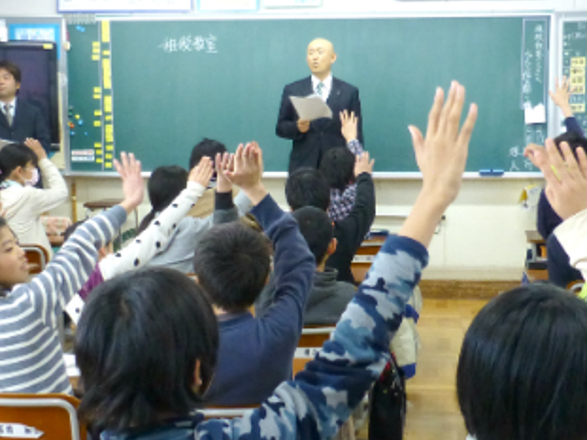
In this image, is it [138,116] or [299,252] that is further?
[138,116]

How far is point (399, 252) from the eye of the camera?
1131mm

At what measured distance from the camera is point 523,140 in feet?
19.7

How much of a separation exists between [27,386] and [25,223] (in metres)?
2.37

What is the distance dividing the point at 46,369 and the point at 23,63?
4.26 m

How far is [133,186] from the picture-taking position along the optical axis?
2460mm

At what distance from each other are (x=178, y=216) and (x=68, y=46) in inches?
161

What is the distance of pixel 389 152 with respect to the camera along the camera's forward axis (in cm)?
616

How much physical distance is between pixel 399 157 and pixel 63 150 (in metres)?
2.28

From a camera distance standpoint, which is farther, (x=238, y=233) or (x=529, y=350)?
(x=238, y=233)

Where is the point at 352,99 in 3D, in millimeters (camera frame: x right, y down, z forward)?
(355, -730, 5611)

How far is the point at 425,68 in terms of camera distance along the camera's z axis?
601 centimetres

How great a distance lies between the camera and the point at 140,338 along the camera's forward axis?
42.9 inches

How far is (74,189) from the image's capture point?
652cm

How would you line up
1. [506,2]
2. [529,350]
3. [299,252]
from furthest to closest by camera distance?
[506,2] → [299,252] → [529,350]

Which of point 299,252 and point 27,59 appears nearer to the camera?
point 299,252

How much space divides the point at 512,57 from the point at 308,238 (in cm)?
344

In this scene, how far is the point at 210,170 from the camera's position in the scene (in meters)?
2.36

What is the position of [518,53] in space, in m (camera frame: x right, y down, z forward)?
(1.43, -1.06, 5.87)

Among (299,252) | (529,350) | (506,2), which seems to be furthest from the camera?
(506,2)

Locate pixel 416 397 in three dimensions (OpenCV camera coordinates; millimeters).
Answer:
(554, 800, 4169)

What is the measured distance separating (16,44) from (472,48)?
2.93m

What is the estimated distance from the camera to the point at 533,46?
584 cm
